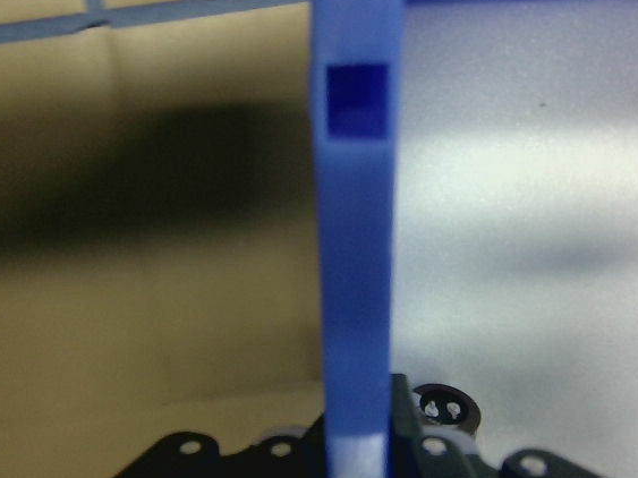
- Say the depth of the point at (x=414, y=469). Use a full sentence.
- The distance between the lens and the point at (x=414, y=469) is 4.1 inches.
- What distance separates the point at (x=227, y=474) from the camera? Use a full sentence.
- The point at (x=227, y=474) is at a depth of 4.0 inches.
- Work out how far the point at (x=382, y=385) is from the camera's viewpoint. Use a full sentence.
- The camera sees the point at (x=382, y=385) at a depth of 4.1 inches.
